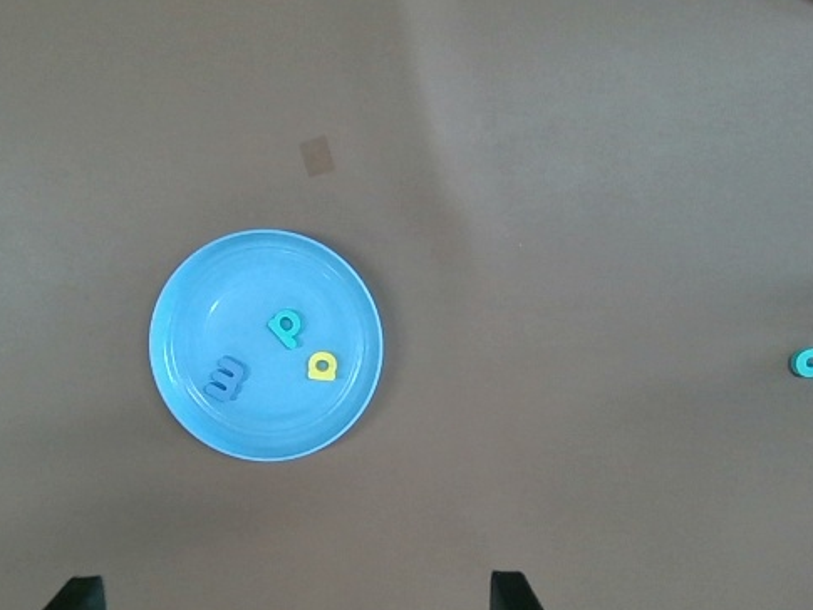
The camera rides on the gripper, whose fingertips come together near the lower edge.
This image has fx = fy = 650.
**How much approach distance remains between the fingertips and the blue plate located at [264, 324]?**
~0.408m.

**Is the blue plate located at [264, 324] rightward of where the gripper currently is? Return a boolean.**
False

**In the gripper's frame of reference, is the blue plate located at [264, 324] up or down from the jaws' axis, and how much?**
0.041m up.

